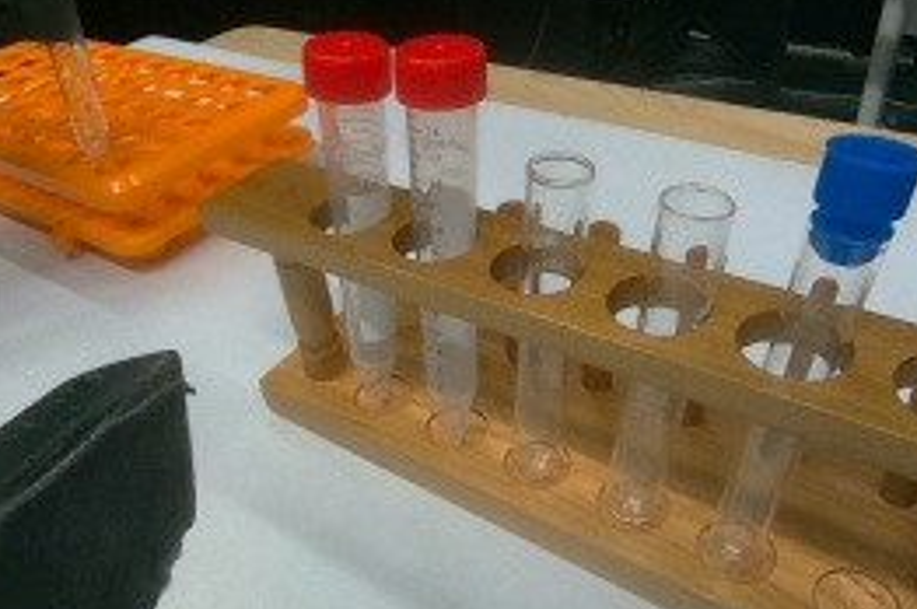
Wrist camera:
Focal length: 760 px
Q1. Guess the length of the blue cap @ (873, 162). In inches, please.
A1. 0.9

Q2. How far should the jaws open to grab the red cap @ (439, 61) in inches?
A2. 0.8

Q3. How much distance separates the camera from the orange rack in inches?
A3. 14.6

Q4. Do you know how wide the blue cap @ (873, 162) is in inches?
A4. 0.6

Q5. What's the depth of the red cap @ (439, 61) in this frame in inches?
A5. 6.4

